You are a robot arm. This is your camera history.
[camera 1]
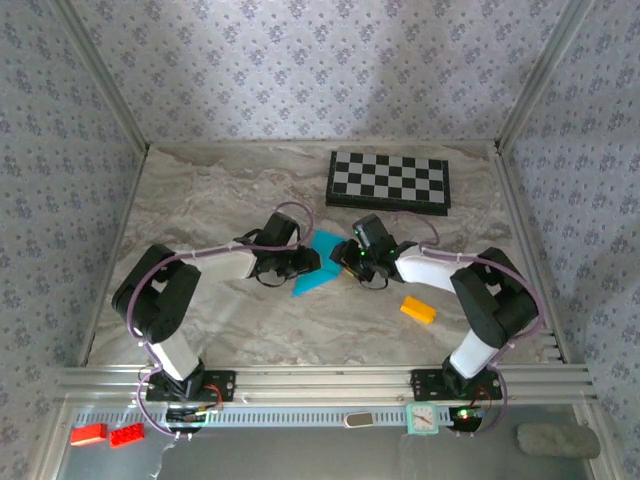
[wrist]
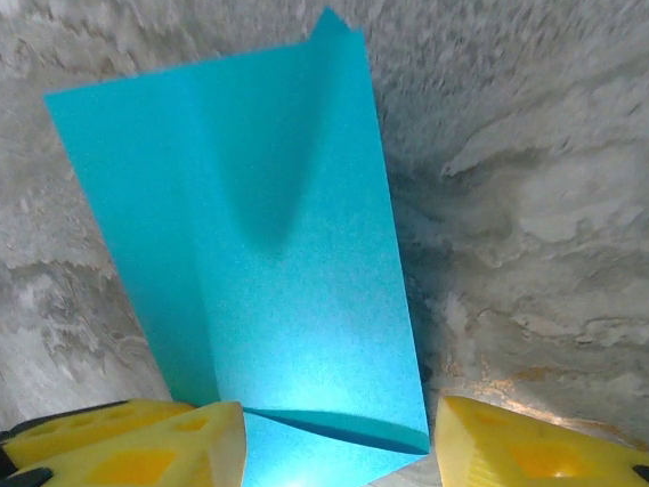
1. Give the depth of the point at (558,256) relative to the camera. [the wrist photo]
0.086m
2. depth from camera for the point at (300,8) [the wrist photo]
0.113m
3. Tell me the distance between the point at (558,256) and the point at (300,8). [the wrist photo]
0.085m
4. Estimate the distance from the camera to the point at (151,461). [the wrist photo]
0.072m
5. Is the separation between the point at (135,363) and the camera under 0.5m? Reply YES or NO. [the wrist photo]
YES
